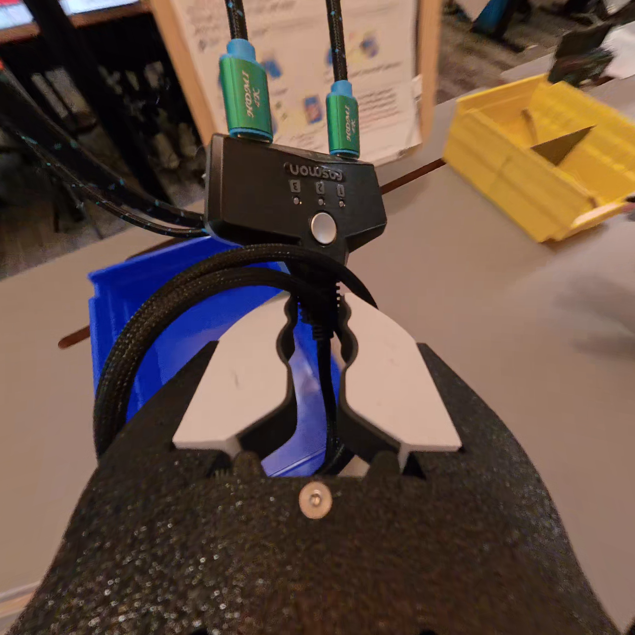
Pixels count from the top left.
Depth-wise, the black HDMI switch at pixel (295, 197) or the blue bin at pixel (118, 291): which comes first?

the black HDMI switch

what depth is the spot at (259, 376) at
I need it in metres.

0.079 metres

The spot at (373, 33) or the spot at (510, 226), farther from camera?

the spot at (510, 226)

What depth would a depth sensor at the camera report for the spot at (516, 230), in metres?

0.470 metres

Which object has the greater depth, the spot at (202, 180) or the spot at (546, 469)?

the spot at (202, 180)

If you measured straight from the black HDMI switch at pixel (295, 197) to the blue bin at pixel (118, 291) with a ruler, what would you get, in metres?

0.317 metres

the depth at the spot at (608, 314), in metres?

0.394 metres

